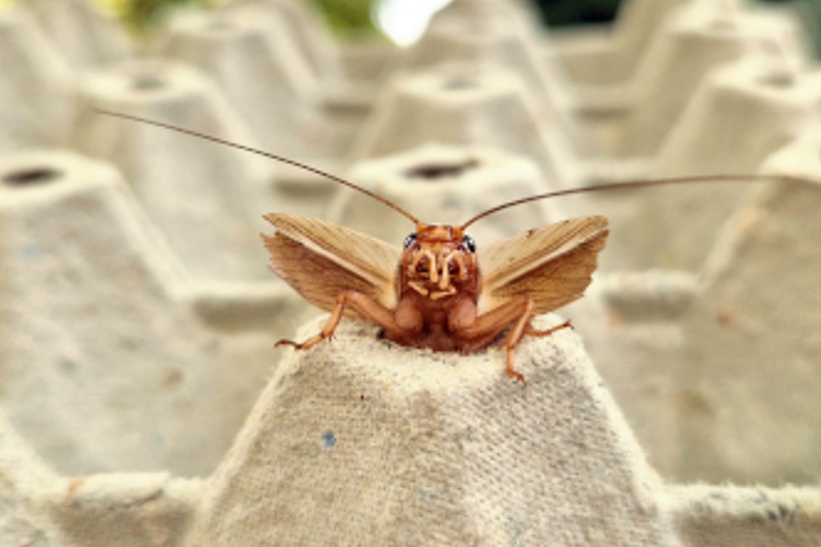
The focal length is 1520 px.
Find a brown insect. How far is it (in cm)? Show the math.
Pixel: (436, 271)
Edge pixels: (100, 112), (767, 176)
Apparent span = sqrt((767 - 100)**2 + (176 - 112)**2) = 670 px
Actual span ~ 5.3 cm
Depth = focal length * actual span / apparent span = 1520 * 5.3 / 670 = 12.0 cm
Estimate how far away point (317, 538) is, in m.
0.126
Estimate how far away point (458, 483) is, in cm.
11.9
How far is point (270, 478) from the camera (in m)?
0.128
